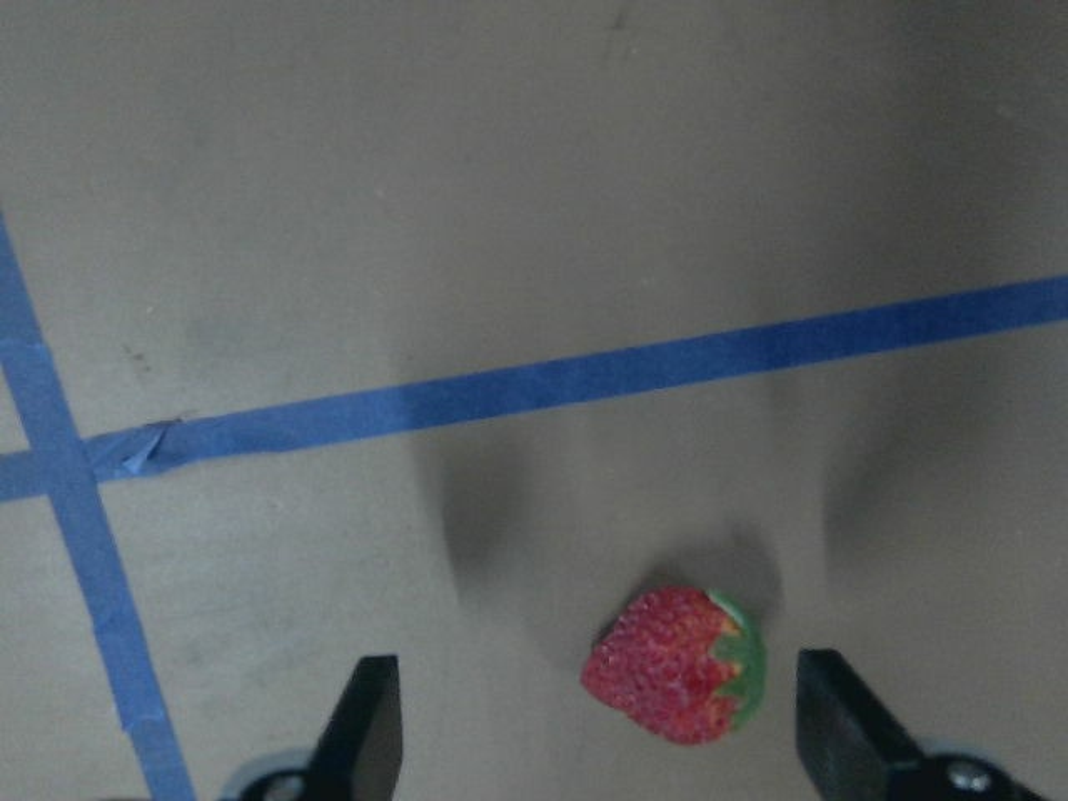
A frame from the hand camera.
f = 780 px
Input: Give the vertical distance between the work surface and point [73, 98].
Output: 0 mm
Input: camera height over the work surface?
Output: 156 mm
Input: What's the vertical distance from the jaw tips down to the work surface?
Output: 19 mm
